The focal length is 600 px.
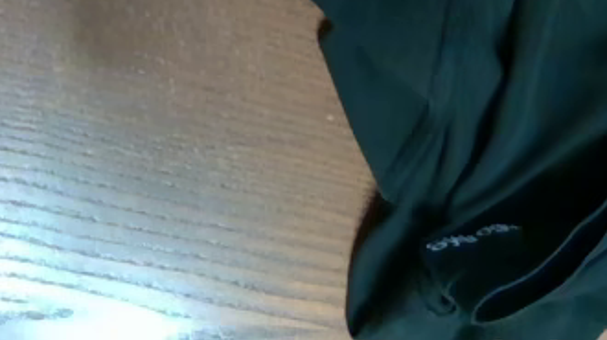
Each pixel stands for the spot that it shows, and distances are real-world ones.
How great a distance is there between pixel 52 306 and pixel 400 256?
0.505 ft

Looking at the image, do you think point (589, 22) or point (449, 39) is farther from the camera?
point (589, 22)

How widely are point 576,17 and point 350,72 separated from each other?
114mm

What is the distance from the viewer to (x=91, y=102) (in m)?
0.230

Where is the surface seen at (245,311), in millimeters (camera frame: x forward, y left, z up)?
(270, 26, -64)

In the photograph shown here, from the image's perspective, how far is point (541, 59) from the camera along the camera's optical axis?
0.895 feet

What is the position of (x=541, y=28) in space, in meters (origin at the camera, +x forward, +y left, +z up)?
(0.266, -0.108, 0.064)

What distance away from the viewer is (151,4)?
229 mm

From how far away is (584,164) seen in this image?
11.61 inches

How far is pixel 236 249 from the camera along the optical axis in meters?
0.262

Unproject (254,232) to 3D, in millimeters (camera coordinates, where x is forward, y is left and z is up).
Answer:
(263, 21, -27)

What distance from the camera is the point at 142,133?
239 millimetres

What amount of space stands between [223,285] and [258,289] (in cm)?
1.6

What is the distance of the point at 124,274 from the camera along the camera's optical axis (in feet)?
0.819

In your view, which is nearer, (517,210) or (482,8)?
(482,8)

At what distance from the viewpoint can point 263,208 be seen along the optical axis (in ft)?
0.858

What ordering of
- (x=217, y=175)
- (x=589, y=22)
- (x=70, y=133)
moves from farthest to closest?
(x=589, y=22) → (x=217, y=175) → (x=70, y=133)

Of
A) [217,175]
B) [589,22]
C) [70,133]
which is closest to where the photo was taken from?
[70,133]

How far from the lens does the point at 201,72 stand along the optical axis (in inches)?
9.47

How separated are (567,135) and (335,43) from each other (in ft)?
0.408

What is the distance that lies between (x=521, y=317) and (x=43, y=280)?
0.226 m

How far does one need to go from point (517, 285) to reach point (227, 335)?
5.39 inches

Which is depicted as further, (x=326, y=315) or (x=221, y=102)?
(x=326, y=315)
